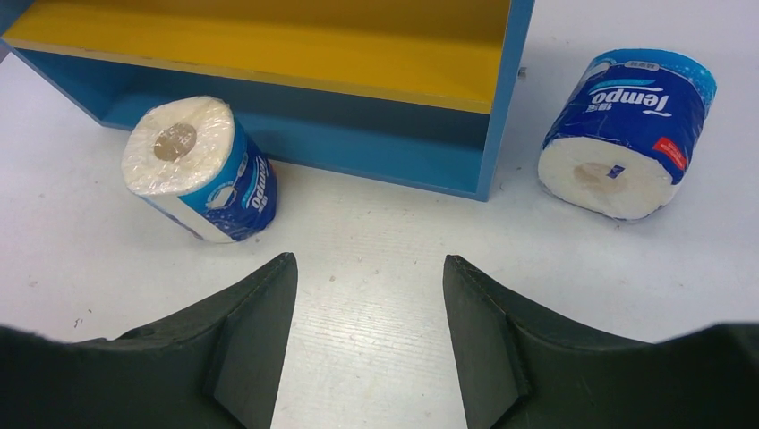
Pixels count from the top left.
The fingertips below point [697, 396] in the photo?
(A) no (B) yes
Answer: (A) no
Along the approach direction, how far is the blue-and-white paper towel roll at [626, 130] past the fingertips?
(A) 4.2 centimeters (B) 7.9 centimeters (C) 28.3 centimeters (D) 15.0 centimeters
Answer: (D) 15.0 centimeters
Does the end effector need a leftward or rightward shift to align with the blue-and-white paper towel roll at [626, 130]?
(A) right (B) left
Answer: (A) right
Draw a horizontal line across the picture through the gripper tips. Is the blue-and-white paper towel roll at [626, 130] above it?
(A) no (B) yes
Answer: (B) yes
